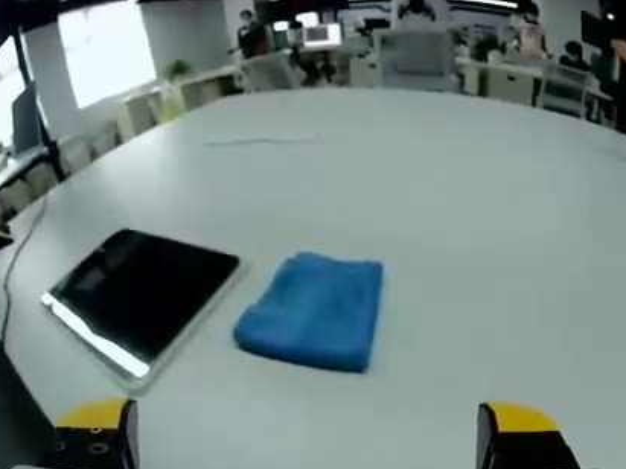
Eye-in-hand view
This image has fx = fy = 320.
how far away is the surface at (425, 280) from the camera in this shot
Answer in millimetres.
It's 260 mm away.
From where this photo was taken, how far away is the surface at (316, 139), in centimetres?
Its depth is about 59.7 cm.
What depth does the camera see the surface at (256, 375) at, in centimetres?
I'd estimate 20.2 cm.
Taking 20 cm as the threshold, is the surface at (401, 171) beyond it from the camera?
yes
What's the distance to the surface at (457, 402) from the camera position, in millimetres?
About 168 mm from the camera.
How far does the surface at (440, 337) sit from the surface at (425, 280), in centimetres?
I get 6.0 cm.
